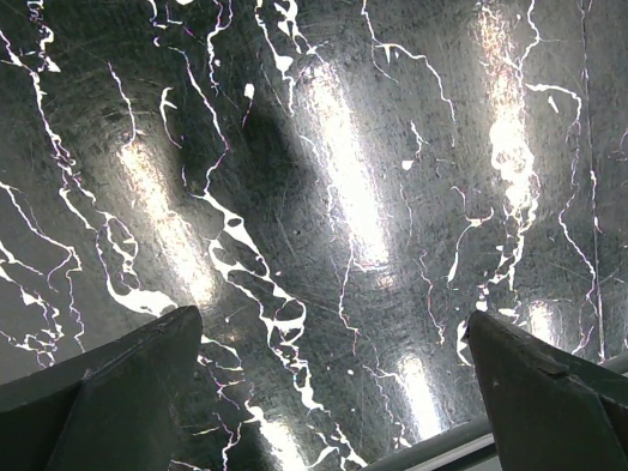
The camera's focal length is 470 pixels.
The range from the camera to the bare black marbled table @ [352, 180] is 0.251 metres.
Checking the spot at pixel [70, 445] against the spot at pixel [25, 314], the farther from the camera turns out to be the spot at pixel [25, 314].
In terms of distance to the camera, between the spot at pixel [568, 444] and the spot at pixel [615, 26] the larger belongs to the spot at pixel [615, 26].
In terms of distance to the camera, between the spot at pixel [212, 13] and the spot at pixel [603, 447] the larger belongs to the spot at pixel [212, 13].
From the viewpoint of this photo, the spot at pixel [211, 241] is 0.248 metres away.
